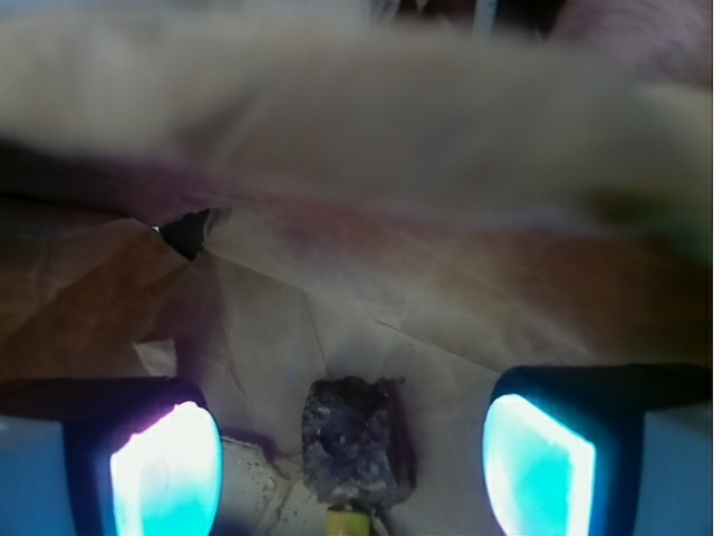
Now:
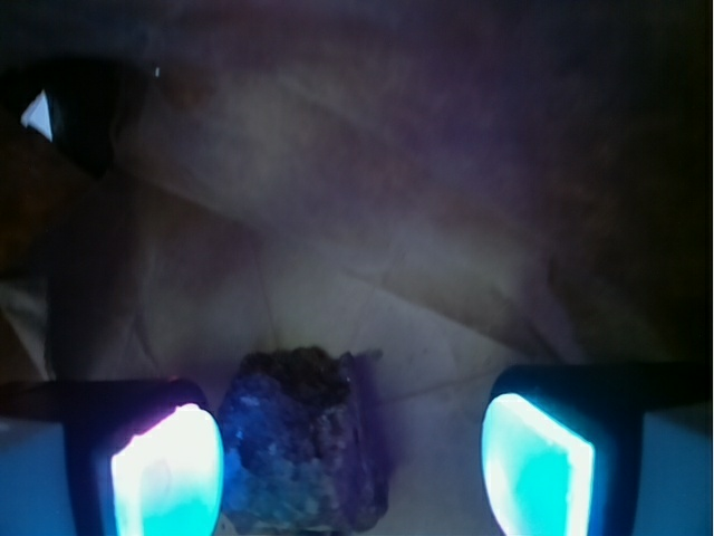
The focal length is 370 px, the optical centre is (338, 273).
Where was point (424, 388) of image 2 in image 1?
[435, 402]
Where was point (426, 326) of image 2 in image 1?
[435, 358]
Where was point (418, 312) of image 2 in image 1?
[429, 348]
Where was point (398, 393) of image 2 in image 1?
[417, 407]
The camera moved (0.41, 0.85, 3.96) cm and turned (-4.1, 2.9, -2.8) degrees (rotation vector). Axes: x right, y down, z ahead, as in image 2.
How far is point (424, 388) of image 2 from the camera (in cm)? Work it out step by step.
In image 1: (435, 402)
Lens distortion: small
Without the rotation = (435, 402) rotated by (4.1, -2.9, 2.8) degrees = (408, 376)
Shift in x = 408 - 424 = -16 px
Pixels from centre = 408 - 338 = 70 px
Depth = (focal length · move right - pixels from centre · move ahead) / shift = (370 · 0.41 - 70 · 3.96) / (-16) = (151.7 - 277.2) / (-16) = -125.5 / (-16) = 7.8 cm
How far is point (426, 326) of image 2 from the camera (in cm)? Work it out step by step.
In image 1: (435, 358)
Lens distortion: small
Without the rotation = (435, 358) rotated by (4.1, -2.9, 2.8) degrees = (411, 334)
Shift in x = 411 - 426 = -15 px
Pixels from centre = 411 - 338 = 73 px
Depth = (focal length · move right - pixels from centre · move ahead) / shift = (370 · 0.41 - 73 · 3.96) / (-15) = (151.7 - 289.08) / (-15) = -137.38 / (-15) = 9.2 cm
